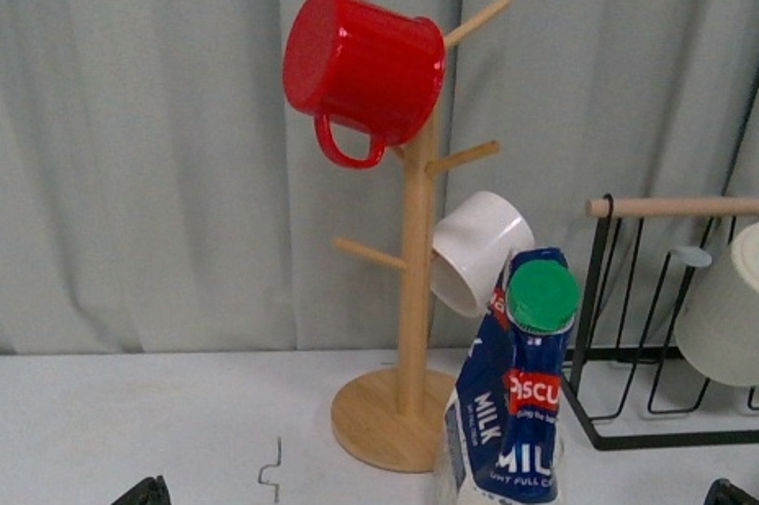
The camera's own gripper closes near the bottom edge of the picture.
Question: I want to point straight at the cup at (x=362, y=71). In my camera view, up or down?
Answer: up

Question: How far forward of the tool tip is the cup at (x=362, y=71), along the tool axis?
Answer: about 29 cm

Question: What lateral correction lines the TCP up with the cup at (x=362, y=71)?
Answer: left by 1 cm

